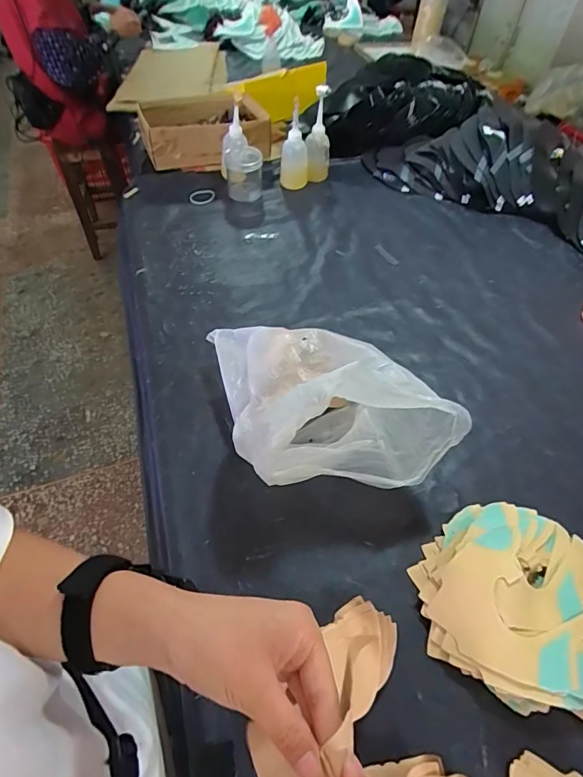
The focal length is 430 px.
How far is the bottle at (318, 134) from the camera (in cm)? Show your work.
Edge pixels: (317, 85), (317, 183)
Physical size ≈ 22.7 cm
Apparent size = 183 - 85 = 98 px
Distance from the camera = focal length * physical size / apparent size = 430 * 22.7 / 98 = 99.6 cm
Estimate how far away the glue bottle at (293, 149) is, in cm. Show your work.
Edge pixels: (295, 98), (294, 191)
Physical size ≈ 21.8 cm
Apparent size = sqrt((295 - 294)^2 + (191 - 98)^2) = 93 px
Distance from the camera = focal length * physical size / apparent size = 430 * 21.8 / 93 = 100.8 cm
